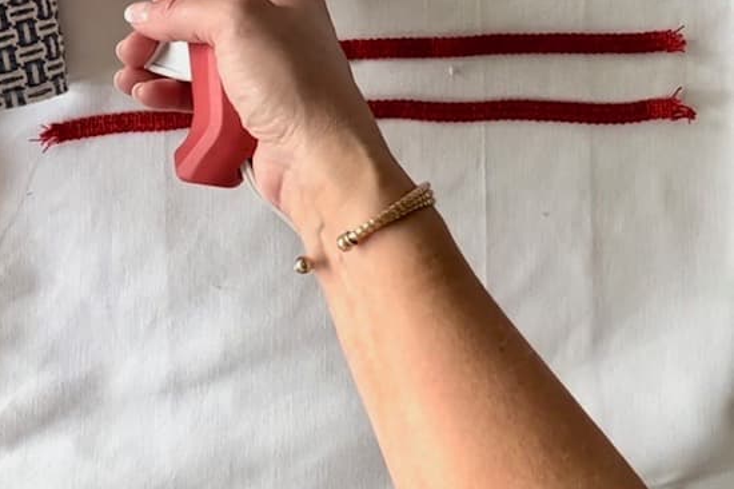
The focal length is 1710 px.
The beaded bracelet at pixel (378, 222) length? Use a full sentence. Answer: The length of the beaded bracelet at pixel (378, 222) is about 7.2 centimeters.
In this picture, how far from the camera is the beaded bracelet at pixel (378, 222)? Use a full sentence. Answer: The beaded bracelet at pixel (378, 222) sits 77.8 centimeters from the camera.
